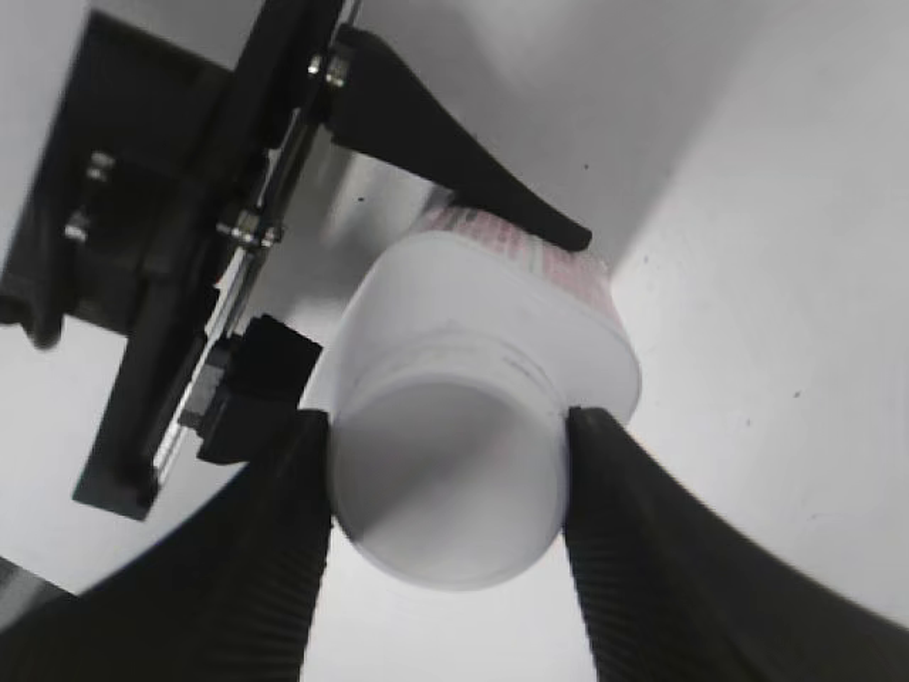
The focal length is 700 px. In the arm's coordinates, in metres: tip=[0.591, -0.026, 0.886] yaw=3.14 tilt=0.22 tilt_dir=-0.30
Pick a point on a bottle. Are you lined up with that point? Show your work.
Bottle: at (480, 330)
Spot straight below the gripper: (451, 461)
Error right in the image: about 0.004 m
Error up in the image: about 0.021 m
Image right, in the arm's axes = (cos(yaw), sin(yaw)) = (cos(3.14), sin(3.14)) = (-1.000, 0.002)
Image up, in the arm's axes = (-sin(yaw), cos(yaw)) = (-0.002, -1.000)
Move = error right * image right + error up * image up = 0.004 * (-1.000, 0.002) + 0.021 * (-0.002, -1.000) = (-0.004, -0.021) m
Goal = tip + move = (0.591, -0.026) + (-0.004, -0.021) = (0.587, -0.047) m
Length of the move = sqrt((-0.004)^2 + (-0.021)^2) = 0.021 m
Lined up (within 0.02 m)? 0.021 >= 0.02, so no
